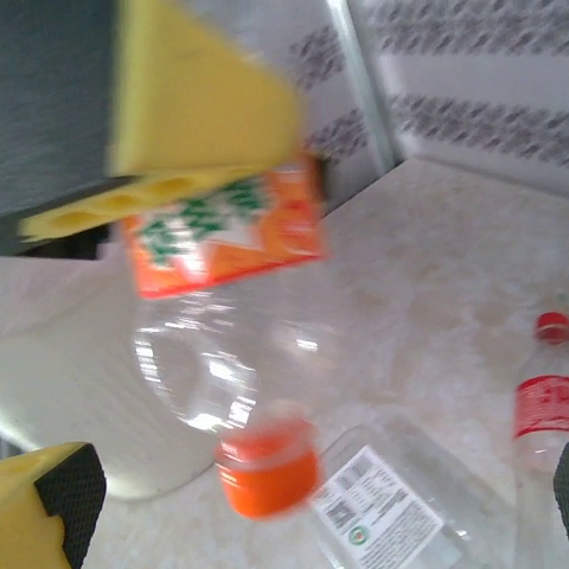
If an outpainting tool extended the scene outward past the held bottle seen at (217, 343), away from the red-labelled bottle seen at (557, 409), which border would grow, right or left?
left
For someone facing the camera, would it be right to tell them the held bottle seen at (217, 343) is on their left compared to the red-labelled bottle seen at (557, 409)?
no
